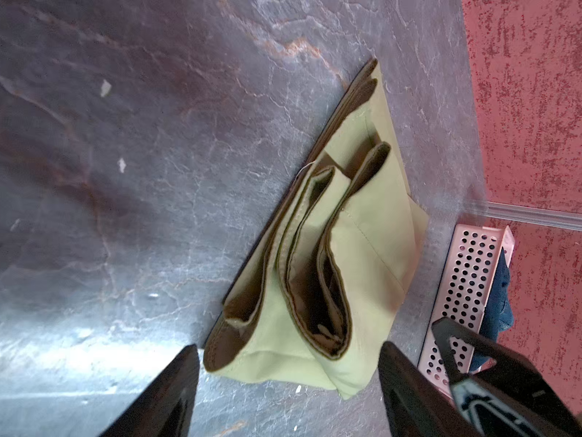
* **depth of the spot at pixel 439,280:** 20.7 inches.
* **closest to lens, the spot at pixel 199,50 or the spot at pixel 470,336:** The spot at pixel 199,50.
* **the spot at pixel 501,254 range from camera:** 20.6 inches.
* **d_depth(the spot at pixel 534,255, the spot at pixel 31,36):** 24.3 inches.
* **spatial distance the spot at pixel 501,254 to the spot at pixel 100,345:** 26.6 inches.
